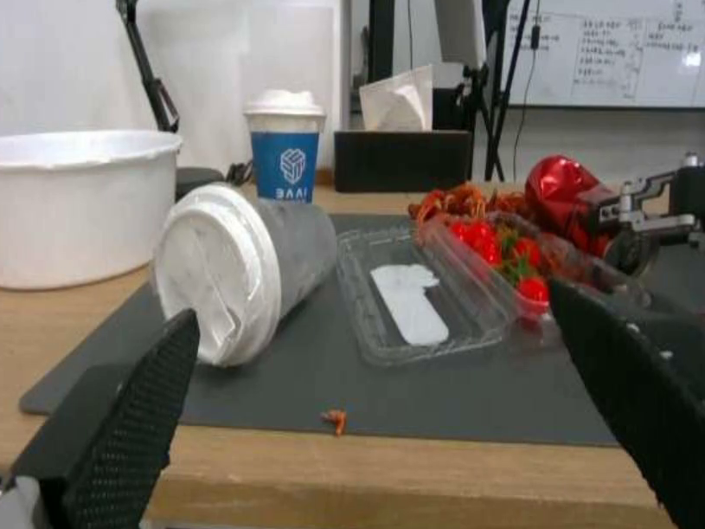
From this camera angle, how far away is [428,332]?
1.031ft

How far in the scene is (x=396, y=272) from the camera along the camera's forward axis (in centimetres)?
40.4

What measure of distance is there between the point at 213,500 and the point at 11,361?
0.194 metres

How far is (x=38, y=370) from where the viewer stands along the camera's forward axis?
0.276 m

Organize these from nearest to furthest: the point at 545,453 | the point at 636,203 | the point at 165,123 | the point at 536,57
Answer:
the point at 545,453 < the point at 636,203 < the point at 165,123 < the point at 536,57

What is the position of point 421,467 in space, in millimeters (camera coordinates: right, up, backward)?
(34, -75, -208)

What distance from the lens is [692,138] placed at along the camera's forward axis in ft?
8.755

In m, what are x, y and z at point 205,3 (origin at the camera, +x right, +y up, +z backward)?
(-0.268, 0.358, -0.756)

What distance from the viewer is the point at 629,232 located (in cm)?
37.2

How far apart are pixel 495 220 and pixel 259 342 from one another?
31.6cm

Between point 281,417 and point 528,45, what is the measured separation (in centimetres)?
253.0

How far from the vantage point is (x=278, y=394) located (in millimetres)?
254

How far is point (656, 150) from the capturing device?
268.5 centimetres

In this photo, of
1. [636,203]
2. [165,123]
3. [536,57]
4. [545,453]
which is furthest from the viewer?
[536,57]

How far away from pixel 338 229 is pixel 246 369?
0.932 feet

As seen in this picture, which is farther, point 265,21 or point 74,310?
point 265,21

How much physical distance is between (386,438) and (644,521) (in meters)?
0.120

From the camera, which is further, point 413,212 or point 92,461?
point 413,212

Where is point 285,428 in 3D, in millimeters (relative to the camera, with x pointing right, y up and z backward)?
(-37, -68, -230)

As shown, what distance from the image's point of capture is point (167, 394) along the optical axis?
9.4 centimetres

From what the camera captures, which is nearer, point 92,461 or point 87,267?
point 92,461

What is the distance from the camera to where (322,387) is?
262 millimetres

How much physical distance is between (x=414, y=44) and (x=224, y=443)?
241.2 centimetres
